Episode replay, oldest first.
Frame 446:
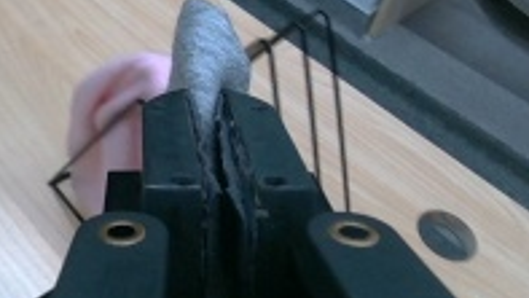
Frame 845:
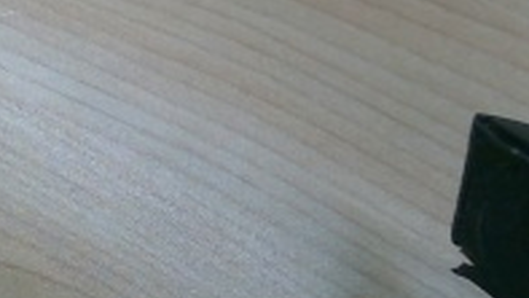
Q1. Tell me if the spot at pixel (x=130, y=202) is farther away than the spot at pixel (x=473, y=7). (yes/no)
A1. No.

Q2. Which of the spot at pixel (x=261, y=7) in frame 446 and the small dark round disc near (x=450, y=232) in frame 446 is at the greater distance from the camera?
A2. My answer is the spot at pixel (x=261, y=7) in frame 446.

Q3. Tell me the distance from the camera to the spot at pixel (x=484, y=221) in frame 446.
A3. About 1.8 feet.

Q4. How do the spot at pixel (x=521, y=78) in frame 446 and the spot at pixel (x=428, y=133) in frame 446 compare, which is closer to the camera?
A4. the spot at pixel (x=428, y=133) in frame 446

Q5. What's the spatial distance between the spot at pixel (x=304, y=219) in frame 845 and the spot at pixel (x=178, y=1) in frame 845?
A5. Looks like 0.2 feet.

